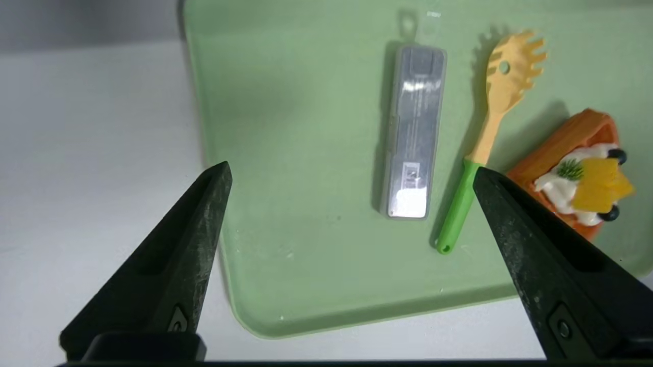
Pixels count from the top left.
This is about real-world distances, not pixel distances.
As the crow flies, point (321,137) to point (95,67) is 16cm.
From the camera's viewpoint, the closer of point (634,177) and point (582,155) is point (582,155).
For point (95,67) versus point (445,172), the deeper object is point (445,172).
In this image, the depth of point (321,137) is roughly 24cm.
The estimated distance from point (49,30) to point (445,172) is 29cm.
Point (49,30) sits 21cm from the camera.
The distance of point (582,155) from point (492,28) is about 11cm.
